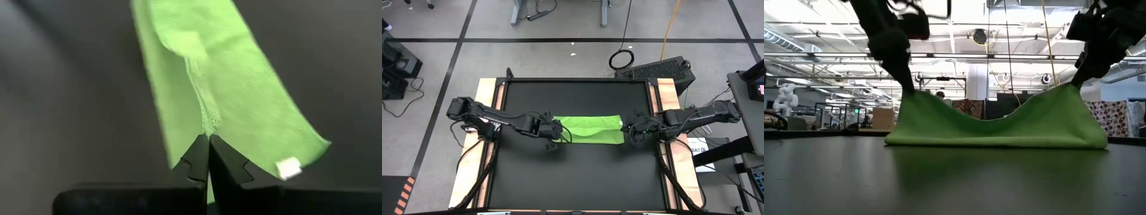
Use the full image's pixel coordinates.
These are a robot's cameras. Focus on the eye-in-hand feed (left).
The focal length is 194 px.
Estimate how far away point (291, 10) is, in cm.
30.3
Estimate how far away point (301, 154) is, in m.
0.216
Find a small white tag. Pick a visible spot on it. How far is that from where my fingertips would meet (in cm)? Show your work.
Where the fingertips would meet: at (210, 141), depth ≈ 10.9 cm
Small white tag: at (289, 168), depth ≈ 21.1 cm
Forward = object depth - fingertip depth = 21.1 - 10.9 = 10.2 cm
Right of the fingertips ≈ 9.7 cm
Down from the fingertips ≈ 4.8 cm
Distance = sqrt(forward^2 + right^2 + down^2) = sqrt(10.2^2 + 9.7^2 + 4.8^2) = 14.9 cm
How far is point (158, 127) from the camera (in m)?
0.248
